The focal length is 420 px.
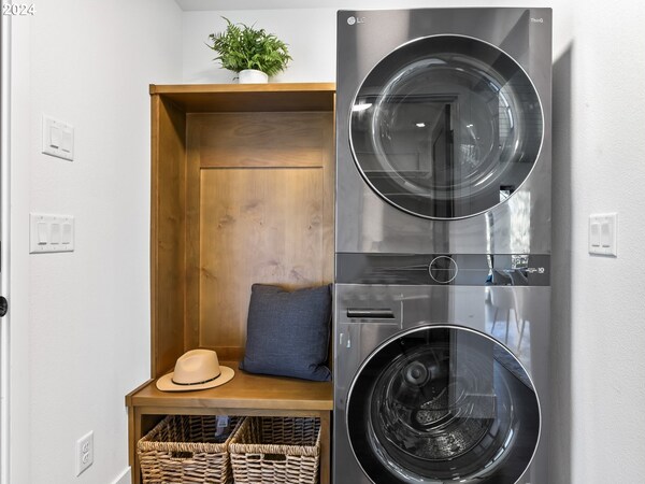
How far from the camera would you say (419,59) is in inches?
54.5

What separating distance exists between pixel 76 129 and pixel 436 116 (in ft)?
3.78

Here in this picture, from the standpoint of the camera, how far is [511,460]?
1370mm

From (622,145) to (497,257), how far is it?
0.46m

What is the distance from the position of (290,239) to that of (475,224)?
104 centimetres

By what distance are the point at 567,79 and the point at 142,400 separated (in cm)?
192

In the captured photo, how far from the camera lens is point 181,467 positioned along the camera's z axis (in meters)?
1.64

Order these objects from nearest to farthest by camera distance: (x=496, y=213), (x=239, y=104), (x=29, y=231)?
(x=29, y=231) → (x=496, y=213) → (x=239, y=104)

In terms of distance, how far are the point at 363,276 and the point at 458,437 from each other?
2.03 feet

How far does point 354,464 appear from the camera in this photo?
1.40 m

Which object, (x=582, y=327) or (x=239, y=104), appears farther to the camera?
(x=239, y=104)

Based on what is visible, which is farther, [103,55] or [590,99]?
[103,55]

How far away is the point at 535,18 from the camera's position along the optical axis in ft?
4.46

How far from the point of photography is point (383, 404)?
140 centimetres

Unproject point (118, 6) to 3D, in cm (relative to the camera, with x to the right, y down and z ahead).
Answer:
(-75, -87, 158)

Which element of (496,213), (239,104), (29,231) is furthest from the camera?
(239,104)

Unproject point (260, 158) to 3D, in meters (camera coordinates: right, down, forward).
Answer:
(-0.31, -0.42, 2.17)

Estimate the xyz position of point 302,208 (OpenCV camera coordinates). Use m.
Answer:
(-0.10, -0.17, 2.17)

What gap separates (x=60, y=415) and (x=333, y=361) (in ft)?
2.77

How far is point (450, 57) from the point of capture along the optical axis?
138cm

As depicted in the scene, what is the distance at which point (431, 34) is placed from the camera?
1.38 m

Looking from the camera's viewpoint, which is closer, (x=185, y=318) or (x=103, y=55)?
(x=103, y=55)

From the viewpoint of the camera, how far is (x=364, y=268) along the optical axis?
1.41m
